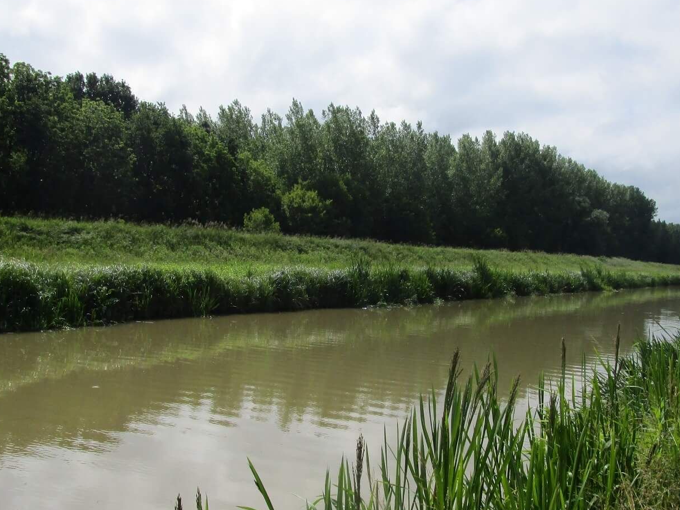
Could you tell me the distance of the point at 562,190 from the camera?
2180 inches

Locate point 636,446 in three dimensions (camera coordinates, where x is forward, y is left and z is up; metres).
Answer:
(2.82, -1.18, -0.76)

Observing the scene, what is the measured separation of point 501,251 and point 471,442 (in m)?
35.9

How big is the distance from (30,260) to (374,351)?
24.2 ft

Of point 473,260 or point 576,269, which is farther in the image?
point 576,269

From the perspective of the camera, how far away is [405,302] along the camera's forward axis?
20137mm

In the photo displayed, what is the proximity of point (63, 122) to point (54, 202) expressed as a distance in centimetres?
314

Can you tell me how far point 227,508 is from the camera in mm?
3989

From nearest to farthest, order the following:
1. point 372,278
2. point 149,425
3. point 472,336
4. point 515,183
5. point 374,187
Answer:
point 149,425, point 472,336, point 372,278, point 374,187, point 515,183

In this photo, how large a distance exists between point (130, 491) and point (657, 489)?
313 centimetres

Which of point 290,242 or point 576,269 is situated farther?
point 576,269

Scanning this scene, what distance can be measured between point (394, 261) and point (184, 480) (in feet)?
72.7

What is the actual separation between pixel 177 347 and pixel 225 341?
3.26ft

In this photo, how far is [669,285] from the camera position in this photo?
48.0 meters

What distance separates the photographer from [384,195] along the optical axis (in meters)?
41.9

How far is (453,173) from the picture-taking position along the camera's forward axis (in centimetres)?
4870

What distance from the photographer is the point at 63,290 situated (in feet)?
39.2

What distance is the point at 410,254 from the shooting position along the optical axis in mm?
27891

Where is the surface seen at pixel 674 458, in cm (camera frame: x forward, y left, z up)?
(276, -130, -79)

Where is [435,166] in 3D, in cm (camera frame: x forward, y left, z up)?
(4768, -626, 573)

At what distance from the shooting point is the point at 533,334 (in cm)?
1435

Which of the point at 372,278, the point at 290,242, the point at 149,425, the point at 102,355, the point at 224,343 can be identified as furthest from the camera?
the point at 290,242

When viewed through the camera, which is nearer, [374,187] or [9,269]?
[9,269]
